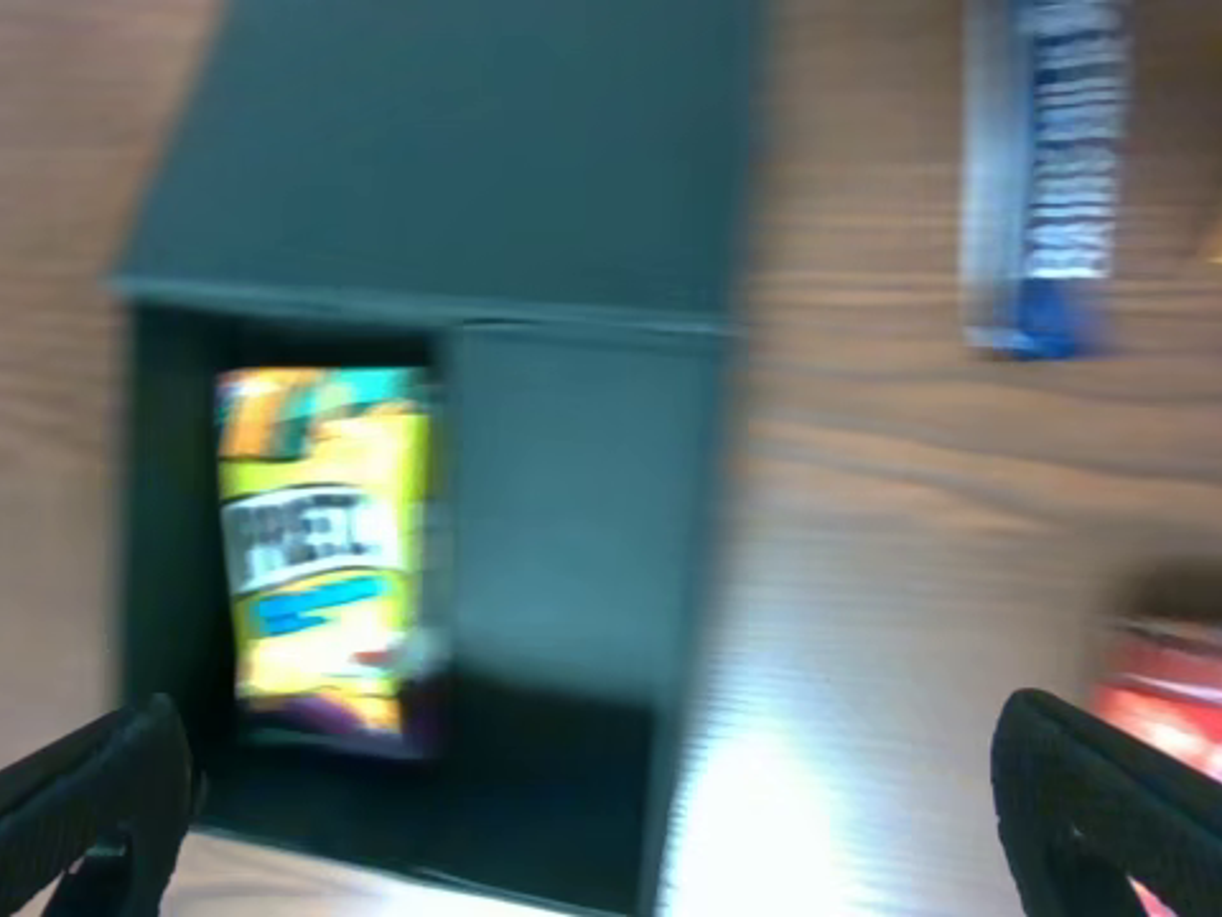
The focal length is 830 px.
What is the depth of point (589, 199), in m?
0.251
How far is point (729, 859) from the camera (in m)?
0.324
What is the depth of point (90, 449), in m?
0.367
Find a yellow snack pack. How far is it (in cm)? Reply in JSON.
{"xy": [322, 429], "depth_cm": 30.7}
